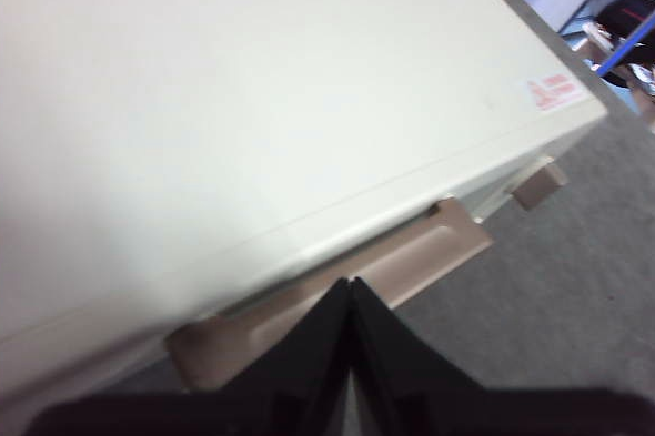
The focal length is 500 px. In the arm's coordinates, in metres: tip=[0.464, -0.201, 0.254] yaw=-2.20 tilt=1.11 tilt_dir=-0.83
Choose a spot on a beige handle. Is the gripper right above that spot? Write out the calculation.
Beige handle: pixel (436, 249)
Going straight down, the gripper lands at: (313, 359)
Offset right in the picture ≈ 0.053 m
Offset up in the picture ≈ 0.057 m
Picture right, in the arm's axes = (cos(yaw), sin(yaw)) = (cos(-2.20), sin(-2.20)) = (-0.589, -0.808)
Picture up, in the arm's axes = (-sin(yaw), cos(yaw)) = (0.808, -0.589)
Move = offset right × picture right + offset up × picture up = 0.053 × (-0.589, -0.808) + 0.057 × (0.808, -0.589) = (0.015, -0.076) m
Target = tip + move = (0.464, -0.201) + (0.015, -0.076) = (0.479, -0.277) m
Distance to move = √(0.015² + (-0.076)²) = 0.077 m
Lined up (within 0.02 m)? 0.077 ≥ 0.02, so no
